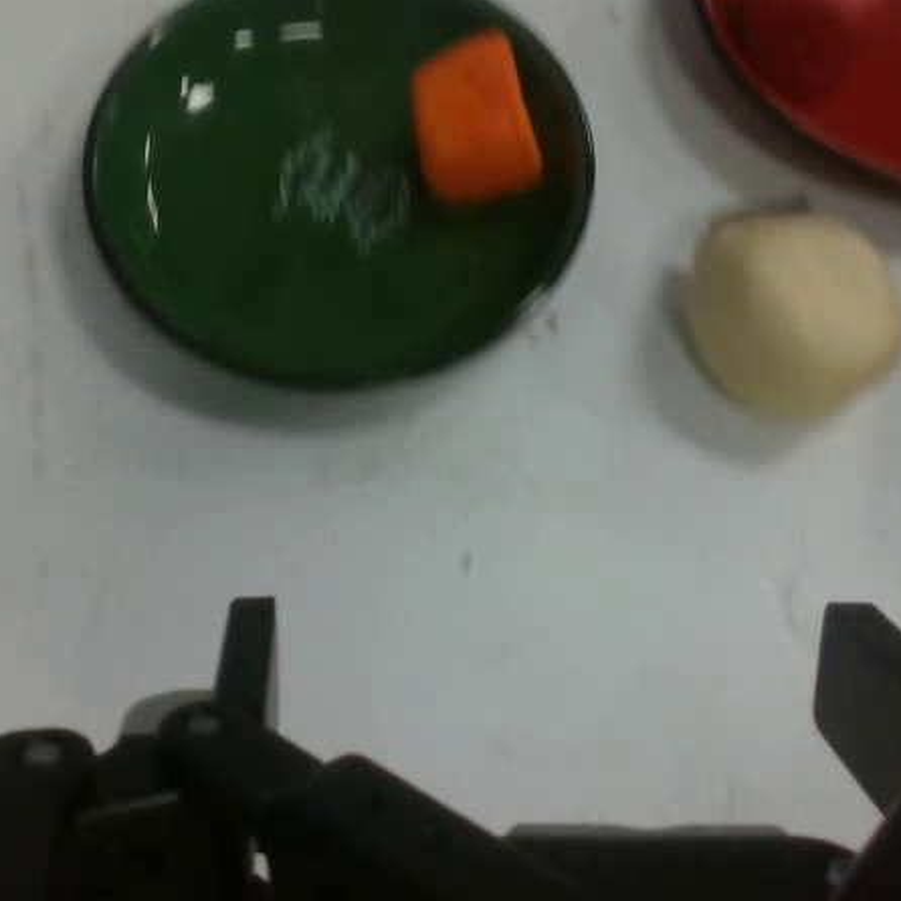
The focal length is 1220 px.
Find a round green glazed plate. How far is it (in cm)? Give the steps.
Location: (265, 215)
Opposite edges: (85, 174), (592, 174)
Size in pixels = 592 − 85 = 507 px
Real size ≈ 21.6 cm
Depth = focal length × real size ÷ size in pixels = 1220 × 21.6 ÷ 507 = 52.0 cm
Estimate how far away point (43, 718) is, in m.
0.459
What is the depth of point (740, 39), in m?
0.576
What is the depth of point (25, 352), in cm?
52.5
